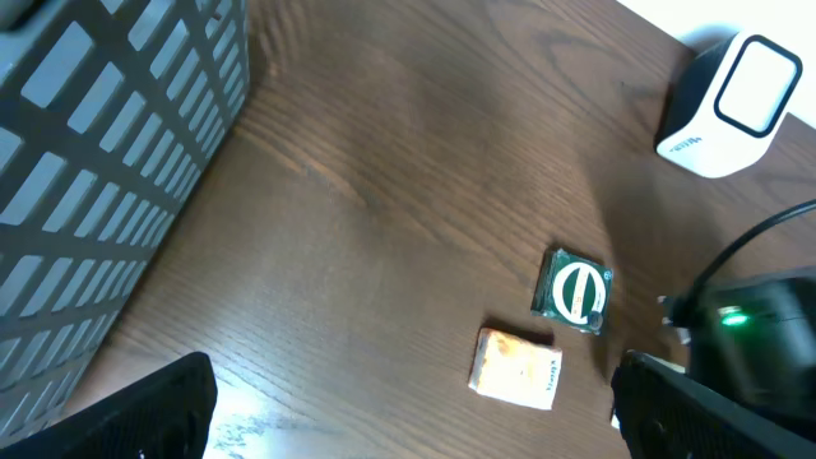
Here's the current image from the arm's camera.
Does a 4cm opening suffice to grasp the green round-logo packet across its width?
No
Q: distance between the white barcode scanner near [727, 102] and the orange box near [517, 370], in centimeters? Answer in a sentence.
distance from the white barcode scanner to the orange box is roughly 32.9cm
